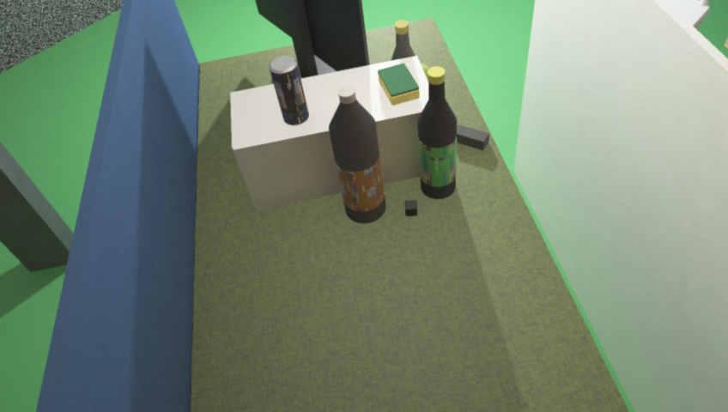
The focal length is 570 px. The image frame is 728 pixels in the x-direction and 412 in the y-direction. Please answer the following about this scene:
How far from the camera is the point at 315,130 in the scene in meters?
1.13

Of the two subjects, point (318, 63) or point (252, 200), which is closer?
point (252, 200)

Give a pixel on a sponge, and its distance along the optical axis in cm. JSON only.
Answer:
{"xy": [398, 84], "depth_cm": 115.1}

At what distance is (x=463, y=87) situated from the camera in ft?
4.78

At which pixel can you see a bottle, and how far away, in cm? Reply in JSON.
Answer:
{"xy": [357, 159], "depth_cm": 105.6}

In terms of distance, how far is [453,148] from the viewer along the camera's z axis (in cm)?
112.8

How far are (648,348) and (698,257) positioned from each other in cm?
39.2

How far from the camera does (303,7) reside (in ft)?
4.44

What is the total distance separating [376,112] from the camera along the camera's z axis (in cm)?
114.5

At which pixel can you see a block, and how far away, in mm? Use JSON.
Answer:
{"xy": [411, 208], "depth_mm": 1178}

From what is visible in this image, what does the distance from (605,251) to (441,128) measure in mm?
789

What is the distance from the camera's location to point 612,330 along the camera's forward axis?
165.4 centimetres

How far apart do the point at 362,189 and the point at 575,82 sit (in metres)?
0.79

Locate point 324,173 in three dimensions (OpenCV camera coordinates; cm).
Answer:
(-8.3, -6.8, 121.0)

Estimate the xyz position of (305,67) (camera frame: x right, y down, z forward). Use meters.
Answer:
(-0.152, -0.359, 1.479)

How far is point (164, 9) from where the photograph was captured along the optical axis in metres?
1.39

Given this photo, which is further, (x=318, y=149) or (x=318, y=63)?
(x=318, y=63)

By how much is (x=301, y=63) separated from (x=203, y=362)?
80.7cm

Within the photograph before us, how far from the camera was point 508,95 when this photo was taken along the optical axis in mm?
2572
